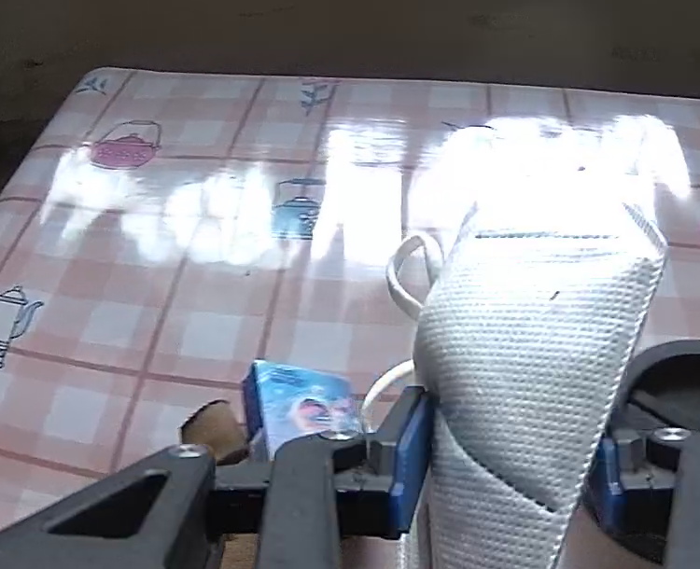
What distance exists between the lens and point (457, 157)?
499mm

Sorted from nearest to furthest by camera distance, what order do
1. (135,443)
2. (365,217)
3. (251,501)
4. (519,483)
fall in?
1. (251,501)
2. (519,483)
3. (135,443)
4. (365,217)

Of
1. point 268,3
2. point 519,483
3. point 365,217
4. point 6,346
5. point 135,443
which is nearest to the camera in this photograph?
point 519,483

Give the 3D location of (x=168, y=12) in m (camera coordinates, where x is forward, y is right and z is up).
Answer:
(1.080, -0.322, 0.443)

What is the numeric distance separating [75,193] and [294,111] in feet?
0.613

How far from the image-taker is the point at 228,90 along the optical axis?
57.8 cm

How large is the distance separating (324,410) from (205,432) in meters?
0.061

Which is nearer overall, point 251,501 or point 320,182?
point 251,501

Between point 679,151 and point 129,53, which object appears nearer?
point 679,151

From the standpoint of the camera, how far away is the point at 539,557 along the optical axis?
113 mm

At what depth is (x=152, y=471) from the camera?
0.310ft

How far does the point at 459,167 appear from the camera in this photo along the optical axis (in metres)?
0.489

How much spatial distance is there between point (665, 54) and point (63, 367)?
1136mm

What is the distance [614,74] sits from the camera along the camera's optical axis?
1153 mm

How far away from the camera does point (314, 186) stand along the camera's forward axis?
18.95 inches

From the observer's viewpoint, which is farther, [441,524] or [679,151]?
[679,151]

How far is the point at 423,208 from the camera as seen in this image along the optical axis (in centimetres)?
46.0

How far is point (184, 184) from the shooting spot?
0.490 metres

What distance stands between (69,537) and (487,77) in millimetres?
1196

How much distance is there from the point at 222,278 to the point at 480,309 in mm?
308

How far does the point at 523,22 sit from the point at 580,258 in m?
1.081

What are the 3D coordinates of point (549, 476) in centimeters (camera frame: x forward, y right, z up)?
(11.4, 3.4, -3.4)

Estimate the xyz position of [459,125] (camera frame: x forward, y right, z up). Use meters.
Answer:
(0.527, 0.084, 0.124)
